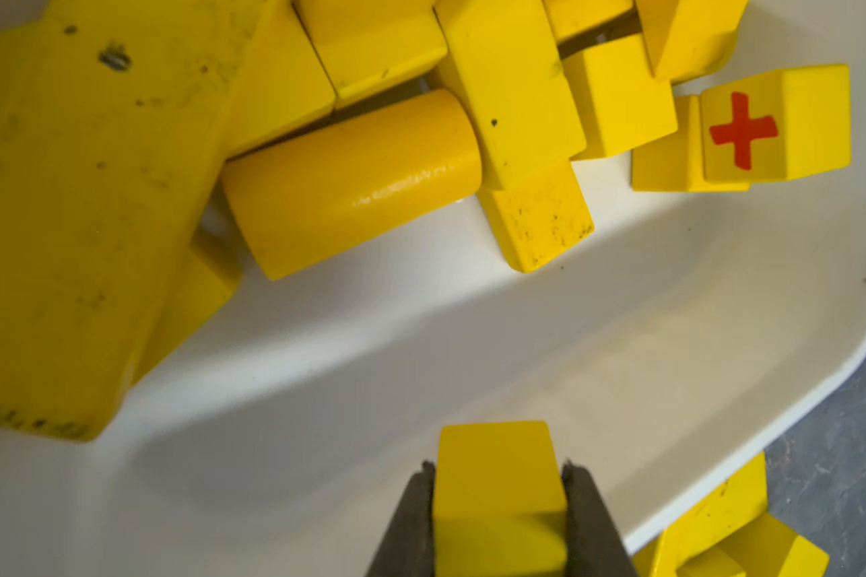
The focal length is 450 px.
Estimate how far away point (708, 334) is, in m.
0.163
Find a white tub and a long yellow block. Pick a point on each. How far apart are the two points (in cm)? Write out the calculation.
White tub: pixel (194, 531), depth ≈ 11.9 cm
Long yellow block: pixel (333, 186), depth ≈ 10.9 cm
Gap in the image plane ≈ 9.3 cm
Depth gap = 11.9 − 10.9 = 1.0 cm
Straight-line distance = √(gap in the image plane² + depth gap²) = √(9.3² + 1.0²) = 9.4 cm
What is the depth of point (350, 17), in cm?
9.4
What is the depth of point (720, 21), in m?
0.134
